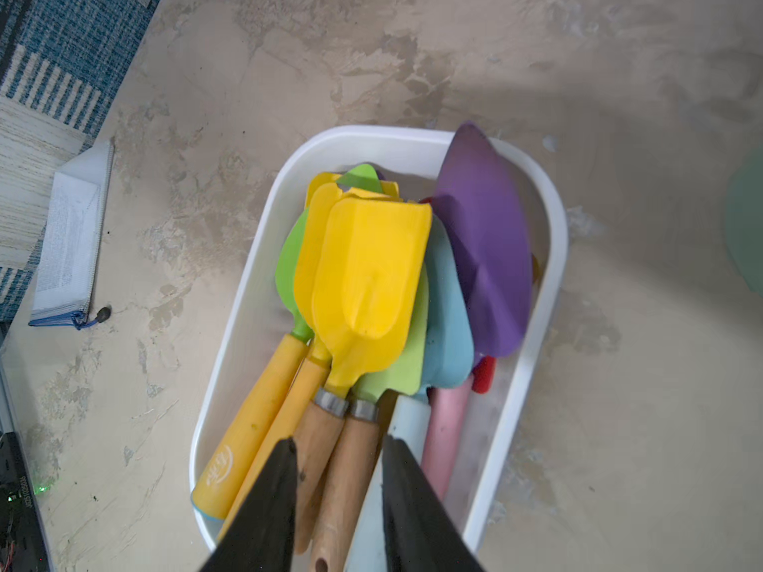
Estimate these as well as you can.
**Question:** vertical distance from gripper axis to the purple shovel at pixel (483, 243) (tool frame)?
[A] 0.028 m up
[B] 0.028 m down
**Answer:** A

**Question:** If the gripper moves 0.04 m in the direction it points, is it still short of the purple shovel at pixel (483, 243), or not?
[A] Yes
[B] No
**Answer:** A

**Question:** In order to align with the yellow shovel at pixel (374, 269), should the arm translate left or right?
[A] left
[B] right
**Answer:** B

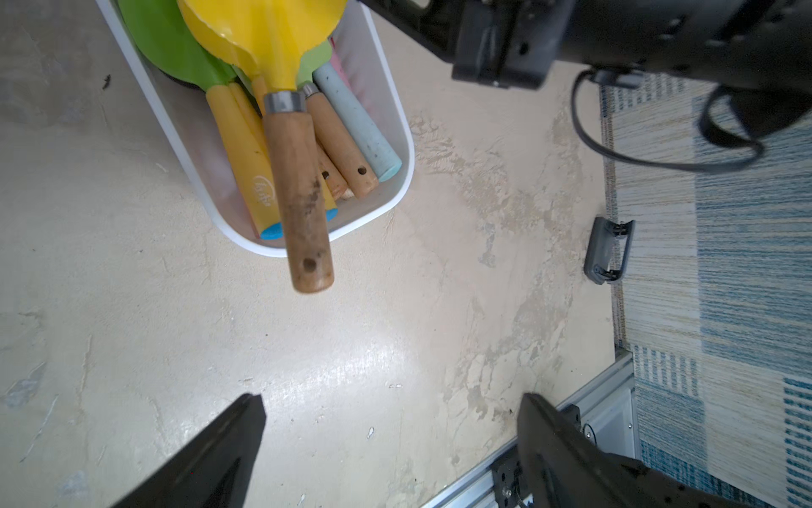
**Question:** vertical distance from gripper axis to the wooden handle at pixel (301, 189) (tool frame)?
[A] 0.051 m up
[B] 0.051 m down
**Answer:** A

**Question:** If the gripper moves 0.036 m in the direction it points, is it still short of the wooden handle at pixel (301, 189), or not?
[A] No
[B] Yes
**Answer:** B

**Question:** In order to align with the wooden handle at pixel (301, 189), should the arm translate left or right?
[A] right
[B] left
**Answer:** B

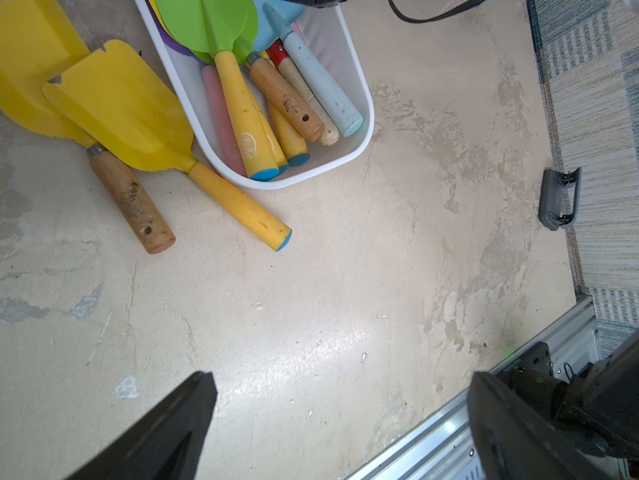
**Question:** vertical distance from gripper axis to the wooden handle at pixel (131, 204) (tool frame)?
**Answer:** 0.015 m up

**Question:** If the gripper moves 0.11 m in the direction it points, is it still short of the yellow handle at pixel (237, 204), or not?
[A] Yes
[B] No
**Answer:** A

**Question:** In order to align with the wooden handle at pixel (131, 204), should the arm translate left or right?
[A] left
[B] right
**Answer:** A

